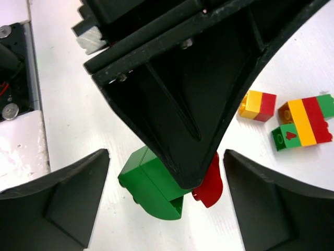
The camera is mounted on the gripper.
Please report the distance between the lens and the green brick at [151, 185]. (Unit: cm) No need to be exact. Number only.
13
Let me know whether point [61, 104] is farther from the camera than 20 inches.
No
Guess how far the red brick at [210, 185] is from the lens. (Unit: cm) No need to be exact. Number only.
13
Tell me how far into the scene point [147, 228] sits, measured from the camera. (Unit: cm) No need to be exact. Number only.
28
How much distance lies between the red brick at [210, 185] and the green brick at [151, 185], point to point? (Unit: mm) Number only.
37
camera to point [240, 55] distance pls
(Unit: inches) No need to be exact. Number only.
3
